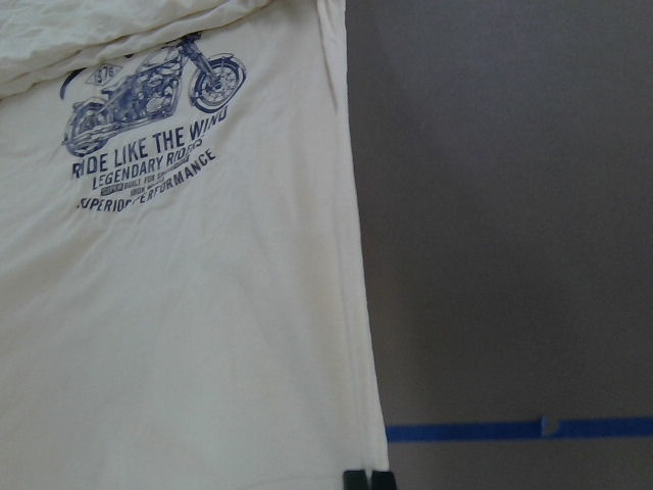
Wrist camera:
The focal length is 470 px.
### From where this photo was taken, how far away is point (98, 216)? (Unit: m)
0.364 metres

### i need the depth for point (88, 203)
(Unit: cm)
37.0 centimetres

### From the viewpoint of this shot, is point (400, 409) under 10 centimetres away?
Nope

